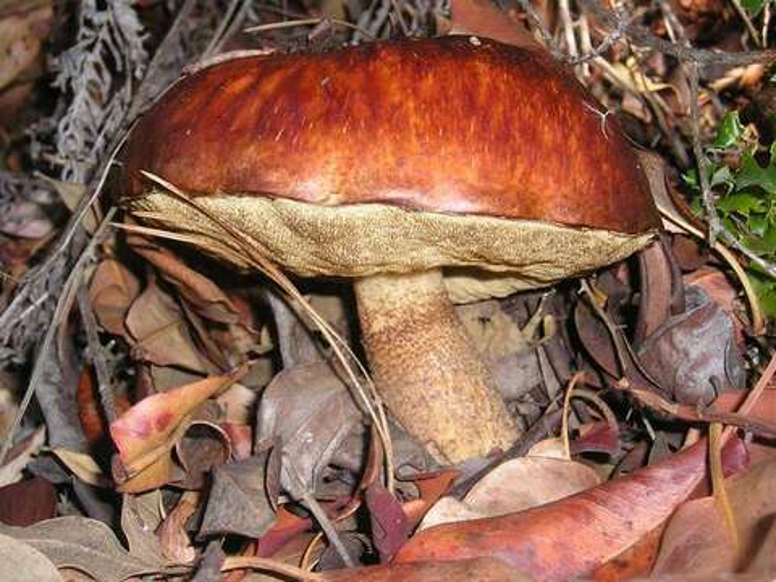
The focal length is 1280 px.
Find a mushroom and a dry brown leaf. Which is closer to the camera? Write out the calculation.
Mushroom: pixel (400, 196), depth ≈ 24.5 cm
Dry brown leaf: pixel (514, 490), depth ≈ 27.8 cm
Compare the depths: 24.5 < 27.8
Closer to the camera: mushroom
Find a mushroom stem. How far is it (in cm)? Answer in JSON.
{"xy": [430, 367], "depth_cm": 31.3}
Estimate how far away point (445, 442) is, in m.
0.308
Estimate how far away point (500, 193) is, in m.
0.251
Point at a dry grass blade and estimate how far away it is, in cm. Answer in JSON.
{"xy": [316, 317], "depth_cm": 29.4}
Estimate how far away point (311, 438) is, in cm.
30.6
